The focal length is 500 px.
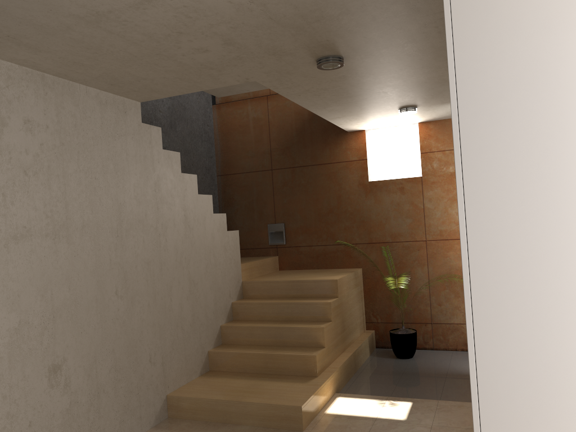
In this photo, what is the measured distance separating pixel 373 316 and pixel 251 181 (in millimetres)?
2223

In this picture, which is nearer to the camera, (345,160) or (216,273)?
(216,273)

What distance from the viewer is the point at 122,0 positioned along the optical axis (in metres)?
2.18

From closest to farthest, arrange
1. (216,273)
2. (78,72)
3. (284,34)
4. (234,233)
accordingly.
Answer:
1. (284,34)
2. (78,72)
3. (216,273)
4. (234,233)

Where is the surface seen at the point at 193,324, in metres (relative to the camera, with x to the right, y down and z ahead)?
(-0.83, 0.95, 4.38)

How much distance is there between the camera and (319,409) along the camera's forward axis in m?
3.86

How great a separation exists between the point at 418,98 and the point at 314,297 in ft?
7.01

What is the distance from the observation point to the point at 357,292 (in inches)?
218

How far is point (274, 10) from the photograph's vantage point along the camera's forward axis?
2391 millimetres

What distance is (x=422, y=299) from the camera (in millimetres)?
5552

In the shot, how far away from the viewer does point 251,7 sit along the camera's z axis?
2331 mm

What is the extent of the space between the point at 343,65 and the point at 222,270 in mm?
2440

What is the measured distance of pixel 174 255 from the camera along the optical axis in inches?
165

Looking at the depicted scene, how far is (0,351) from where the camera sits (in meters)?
2.67

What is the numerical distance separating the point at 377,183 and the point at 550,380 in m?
4.31

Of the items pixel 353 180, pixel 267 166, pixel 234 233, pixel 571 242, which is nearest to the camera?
pixel 571 242

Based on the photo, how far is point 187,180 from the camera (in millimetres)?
4438

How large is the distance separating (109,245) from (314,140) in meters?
3.16

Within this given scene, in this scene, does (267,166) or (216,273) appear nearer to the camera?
(216,273)

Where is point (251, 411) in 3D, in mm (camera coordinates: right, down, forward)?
(-272, 1444, 3685)

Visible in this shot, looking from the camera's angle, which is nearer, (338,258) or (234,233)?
(234,233)

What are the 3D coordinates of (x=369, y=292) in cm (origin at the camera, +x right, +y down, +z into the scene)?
(95, 89, 577)

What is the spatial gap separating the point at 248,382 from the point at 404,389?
4.47ft
